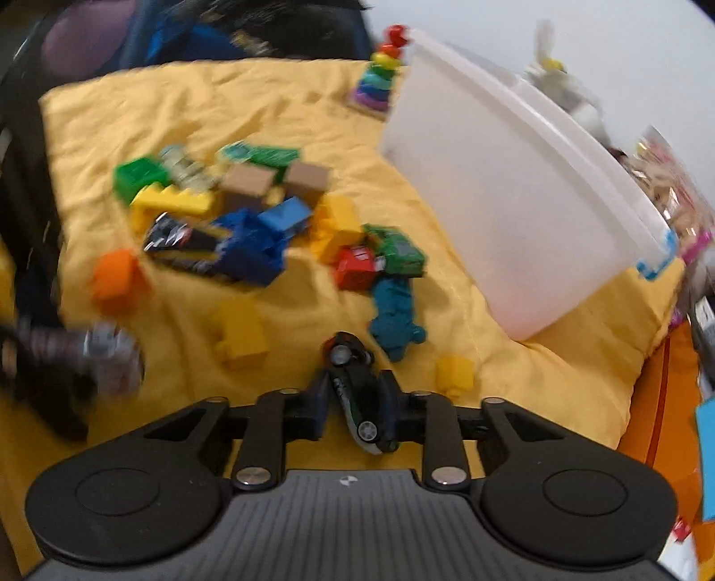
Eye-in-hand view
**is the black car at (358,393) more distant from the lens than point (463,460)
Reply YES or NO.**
YES

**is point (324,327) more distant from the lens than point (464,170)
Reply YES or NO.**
NO

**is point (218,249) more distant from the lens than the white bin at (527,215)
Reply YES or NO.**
NO

